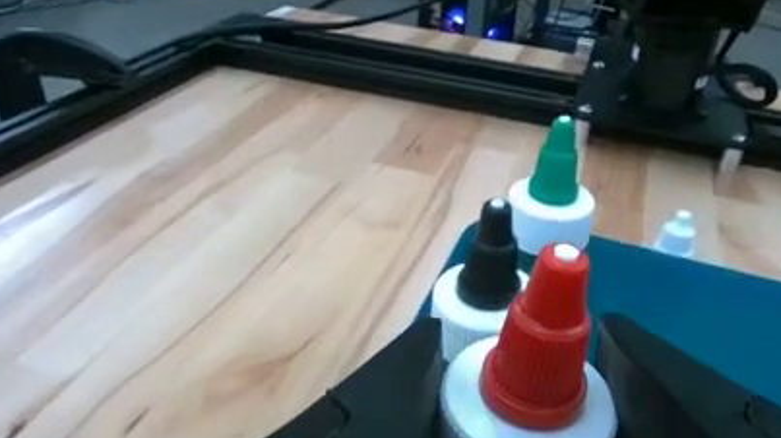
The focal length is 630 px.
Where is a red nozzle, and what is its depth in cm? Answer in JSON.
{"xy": [535, 359], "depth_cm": 8.3}
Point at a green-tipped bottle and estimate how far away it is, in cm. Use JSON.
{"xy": [553, 183], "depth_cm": 18.6}
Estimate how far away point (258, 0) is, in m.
3.360
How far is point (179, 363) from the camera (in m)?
0.255
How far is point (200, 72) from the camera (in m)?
0.505
